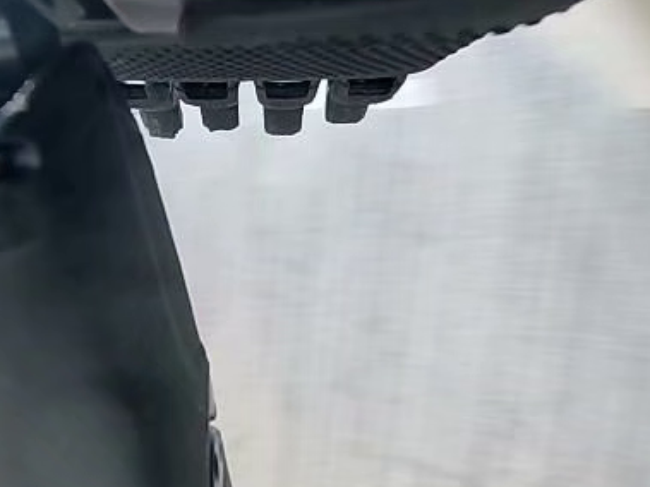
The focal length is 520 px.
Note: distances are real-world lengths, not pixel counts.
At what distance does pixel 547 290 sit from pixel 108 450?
67.5cm

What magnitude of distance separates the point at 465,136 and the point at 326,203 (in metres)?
0.240

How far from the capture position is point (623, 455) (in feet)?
2.054

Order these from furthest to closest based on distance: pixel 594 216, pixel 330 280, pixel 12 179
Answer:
1. pixel 330 280
2. pixel 594 216
3. pixel 12 179

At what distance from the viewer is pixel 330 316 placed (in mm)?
856

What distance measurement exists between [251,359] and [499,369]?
44.3 cm

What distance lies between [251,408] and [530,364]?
0.501 metres

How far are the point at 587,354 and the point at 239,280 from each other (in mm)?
570

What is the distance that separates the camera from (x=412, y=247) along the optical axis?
77.2 centimetres

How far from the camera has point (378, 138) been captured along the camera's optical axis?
805mm

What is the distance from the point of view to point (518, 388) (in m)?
0.689

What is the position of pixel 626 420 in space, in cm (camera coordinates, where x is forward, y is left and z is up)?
(62.5, -32.3, -19.2)

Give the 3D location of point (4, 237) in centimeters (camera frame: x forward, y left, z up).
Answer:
(4.5, 3.0, 0.1)

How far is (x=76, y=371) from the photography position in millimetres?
52

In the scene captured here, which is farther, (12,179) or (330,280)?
(330,280)

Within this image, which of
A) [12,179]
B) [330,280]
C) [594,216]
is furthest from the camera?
[330,280]

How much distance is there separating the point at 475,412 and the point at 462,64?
0.462 m

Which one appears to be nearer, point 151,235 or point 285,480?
point 151,235

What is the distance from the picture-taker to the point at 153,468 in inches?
2.40

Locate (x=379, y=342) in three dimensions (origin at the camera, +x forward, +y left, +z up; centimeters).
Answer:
(80.4, -7.8, -14.7)

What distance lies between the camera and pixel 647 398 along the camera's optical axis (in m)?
0.614

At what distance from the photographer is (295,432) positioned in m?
0.898

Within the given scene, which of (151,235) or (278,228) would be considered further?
(278,228)
